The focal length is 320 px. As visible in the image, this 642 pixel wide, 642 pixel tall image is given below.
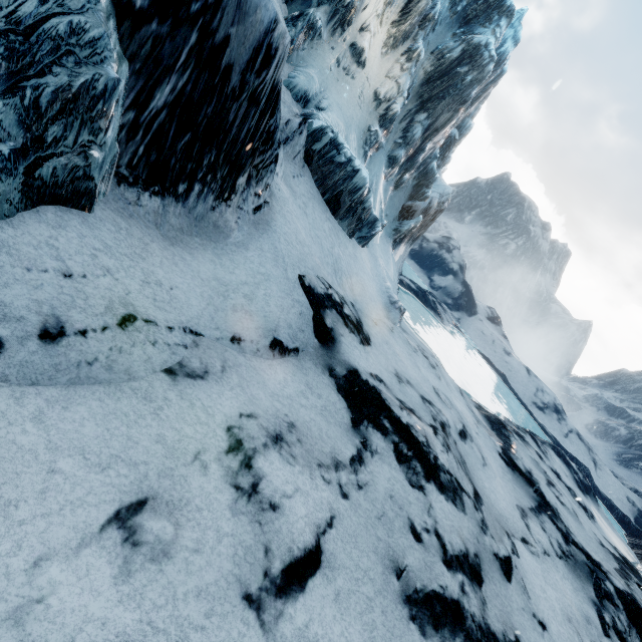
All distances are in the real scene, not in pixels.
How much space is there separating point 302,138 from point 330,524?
327 inches

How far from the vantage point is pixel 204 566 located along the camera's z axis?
8.07 feet

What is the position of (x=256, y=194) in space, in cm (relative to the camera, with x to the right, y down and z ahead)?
(-116, -227, 575)

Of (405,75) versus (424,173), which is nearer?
(405,75)

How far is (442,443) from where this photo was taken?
6516 millimetres

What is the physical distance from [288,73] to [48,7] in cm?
770

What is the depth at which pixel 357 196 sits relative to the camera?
9.36 meters

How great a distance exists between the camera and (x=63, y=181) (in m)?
2.81

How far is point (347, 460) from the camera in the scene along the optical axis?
439cm

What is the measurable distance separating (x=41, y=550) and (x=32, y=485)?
41cm

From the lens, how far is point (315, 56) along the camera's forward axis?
9539mm

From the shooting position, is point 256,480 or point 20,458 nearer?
point 20,458

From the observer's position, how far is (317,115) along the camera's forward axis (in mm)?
8523

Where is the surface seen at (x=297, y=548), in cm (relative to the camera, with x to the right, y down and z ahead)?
(-23, 217, 307)

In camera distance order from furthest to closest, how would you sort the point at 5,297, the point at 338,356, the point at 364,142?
the point at 364,142 → the point at 338,356 → the point at 5,297

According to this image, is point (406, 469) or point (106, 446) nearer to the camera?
point (106, 446)

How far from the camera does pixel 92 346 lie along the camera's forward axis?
2.84 metres

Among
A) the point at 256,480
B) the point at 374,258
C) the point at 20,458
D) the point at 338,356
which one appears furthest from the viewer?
the point at 374,258

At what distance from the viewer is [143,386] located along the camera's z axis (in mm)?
3092

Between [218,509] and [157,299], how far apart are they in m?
2.25

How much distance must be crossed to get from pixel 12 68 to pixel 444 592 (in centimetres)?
671

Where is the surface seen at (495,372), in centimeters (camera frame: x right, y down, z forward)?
(1781, 529, 3284)

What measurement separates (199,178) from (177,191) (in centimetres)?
36
